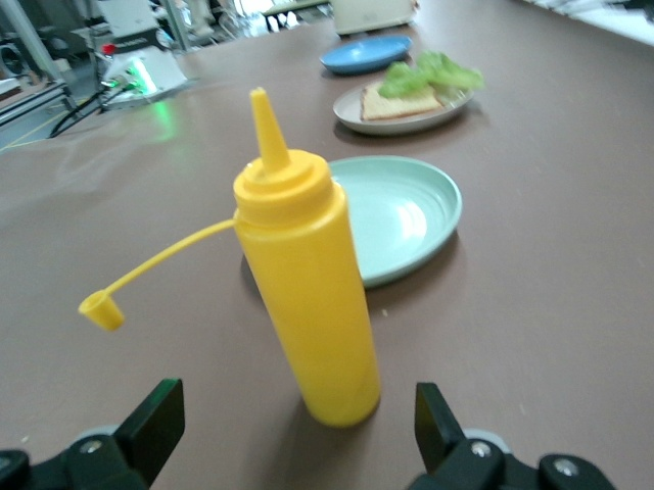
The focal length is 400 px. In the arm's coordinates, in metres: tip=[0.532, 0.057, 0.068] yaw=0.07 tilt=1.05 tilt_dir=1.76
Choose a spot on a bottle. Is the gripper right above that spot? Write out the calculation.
Bottle: pixel (291, 219)
Where the gripper would land: (337, 466)
Offset right in the image ≈ 0.013 m, after correcting for the viewing angle (in raw pixels, the point is left of the landing spot)
Offset up in the image ≈ 0.022 m
Image right, in the arm's axes = (cos(yaw), sin(yaw)) = (cos(0.07), sin(0.07)) = (0.998, 0.070)
Image up, in the arm's axes = (-sin(yaw), cos(yaw)) = (-0.070, 0.998)
Move = offset right × image right + offset up × image up = 0.013 × (0.998, 0.070) + 0.022 × (-0.070, 0.998) = (0.011, 0.023) m
New position = tip + move = (0.532, 0.057) + (0.011, 0.023) = (0.543, 0.080) m
Distance to move = √(0.011² + 0.023²) = 0.025 m
Lined up (within 0.02 m)? 0.025 ≥ 0.02, so no
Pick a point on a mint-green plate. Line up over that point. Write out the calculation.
Mint-green plate: pixel (405, 201)
Where the gripper would land: (337, 466)
Offset right in the image ≈ 0.075 m
Offset up in the image ≈ 0.237 m
Image right, in the arm's axes = (cos(yaw), sin(yaw)) = (cos(0.07), sin(0.07)) = (0.998, 0.070)
Image up, in the arm's axes = (-sin(yaw), cos(yaw)) = (-0.070, 0.998)
Move = offset right × image right + offset up × image up = 0.075 × (0.998, 0.070) + 0.237 × (-0.070, 0.998) = (0.058, 0.242) m
New position = tip + move = (0.532, 0.057) + (0.058, 0.242) = (0.590, 0.299) m
Distance to move = √(0.058² + 0.242²) = 0.249 m
Lined up to begin with (within 0.02 m)? 0.249 ≥ 0.02, so no
